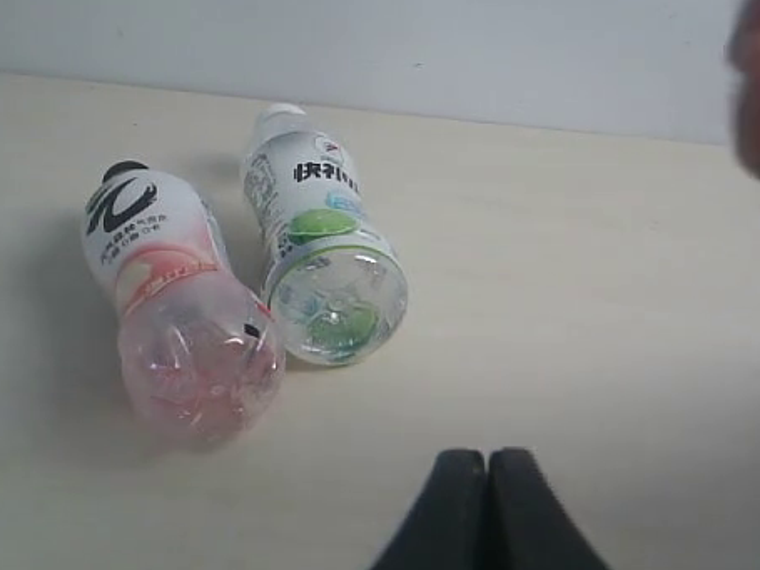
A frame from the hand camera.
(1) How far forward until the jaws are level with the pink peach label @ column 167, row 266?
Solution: ~9.5 in
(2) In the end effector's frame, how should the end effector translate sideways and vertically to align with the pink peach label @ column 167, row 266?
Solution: 5.4 in to the left, then 1.9 in down
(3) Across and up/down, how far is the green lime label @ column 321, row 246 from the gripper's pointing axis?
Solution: 2.8 in to the left, then 1.6 in down
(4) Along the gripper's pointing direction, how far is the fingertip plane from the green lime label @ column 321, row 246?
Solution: ~9.7 in
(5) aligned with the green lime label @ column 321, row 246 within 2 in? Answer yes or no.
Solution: No
